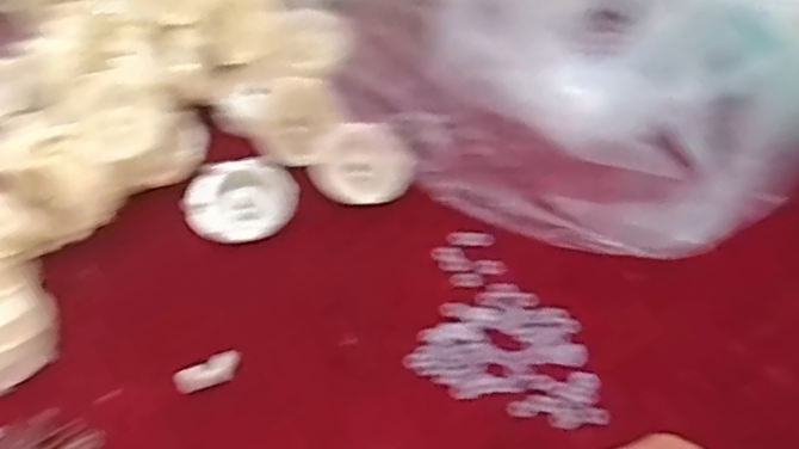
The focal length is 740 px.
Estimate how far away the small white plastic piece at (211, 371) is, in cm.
44.4
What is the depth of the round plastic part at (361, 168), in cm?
50.2
